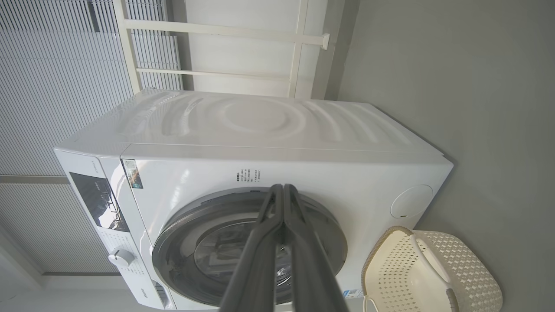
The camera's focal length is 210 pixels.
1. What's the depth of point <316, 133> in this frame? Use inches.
19.9 in
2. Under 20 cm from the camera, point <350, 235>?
no
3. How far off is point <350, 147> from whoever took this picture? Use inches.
18.2 in
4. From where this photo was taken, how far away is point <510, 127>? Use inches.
13.8 in
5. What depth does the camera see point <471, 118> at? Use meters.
0.423 m
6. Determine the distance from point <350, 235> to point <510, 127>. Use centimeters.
38.5 cm
